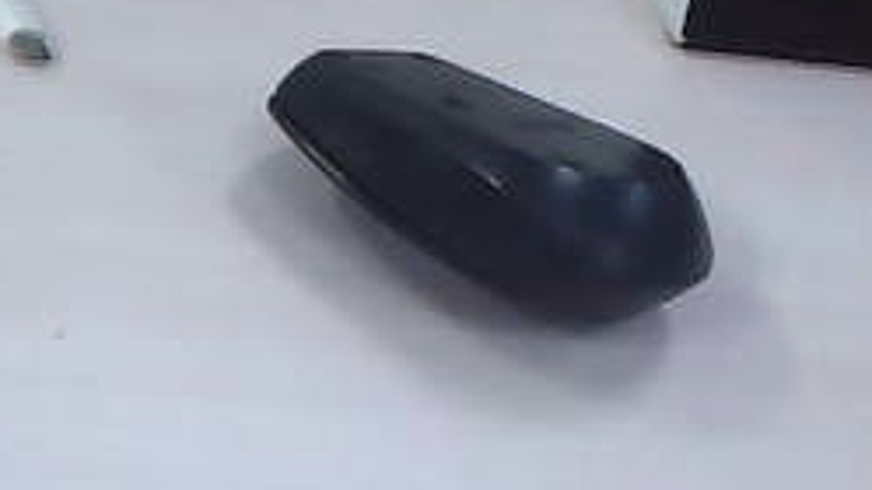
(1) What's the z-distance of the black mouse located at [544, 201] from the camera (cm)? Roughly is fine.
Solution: 30 cm
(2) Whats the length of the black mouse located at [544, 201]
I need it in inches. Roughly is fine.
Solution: 4 in
